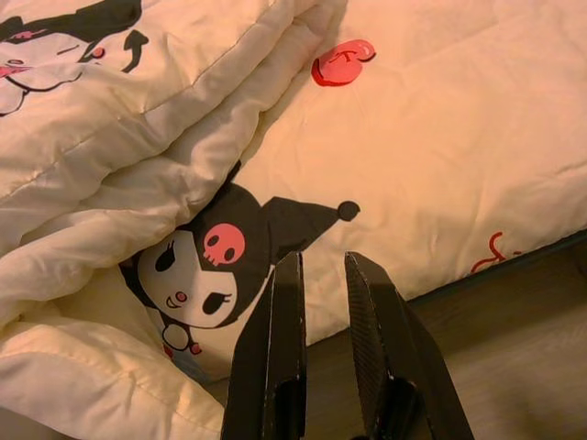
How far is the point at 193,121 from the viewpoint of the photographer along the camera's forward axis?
0.35 meters

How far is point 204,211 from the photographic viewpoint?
1.220 ft

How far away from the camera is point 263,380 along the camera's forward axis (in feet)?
0.22

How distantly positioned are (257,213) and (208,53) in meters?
0.15

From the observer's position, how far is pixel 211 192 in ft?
1.20

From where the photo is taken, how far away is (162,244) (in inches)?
14.46

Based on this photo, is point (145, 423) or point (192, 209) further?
point (192, 209)

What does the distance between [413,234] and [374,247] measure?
3.4 centimetres

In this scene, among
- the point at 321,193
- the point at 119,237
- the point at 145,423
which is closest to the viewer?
the point at 145,423

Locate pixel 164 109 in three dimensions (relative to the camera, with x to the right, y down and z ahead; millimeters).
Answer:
(-110, -93, 323)

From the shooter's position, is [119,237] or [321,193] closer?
[119,237]

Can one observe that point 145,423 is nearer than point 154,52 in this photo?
Yes

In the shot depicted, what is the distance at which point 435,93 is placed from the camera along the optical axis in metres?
0.37

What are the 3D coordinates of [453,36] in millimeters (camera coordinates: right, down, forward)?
(169, -191, 393)

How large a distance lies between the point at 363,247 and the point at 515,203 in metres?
0.13

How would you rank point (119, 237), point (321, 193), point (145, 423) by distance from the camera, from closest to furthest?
point (145, 423) → point (119, 237) → point (321, 193)

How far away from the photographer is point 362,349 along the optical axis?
0.292 ft

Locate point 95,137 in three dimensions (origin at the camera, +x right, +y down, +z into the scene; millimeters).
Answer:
(-148, -60, 282)

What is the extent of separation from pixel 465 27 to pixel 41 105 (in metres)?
0.40

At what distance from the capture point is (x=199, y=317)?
0.34m

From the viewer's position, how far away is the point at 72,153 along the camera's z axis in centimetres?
26.9

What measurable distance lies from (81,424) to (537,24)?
1.661ft

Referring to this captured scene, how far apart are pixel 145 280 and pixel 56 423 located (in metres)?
0.16
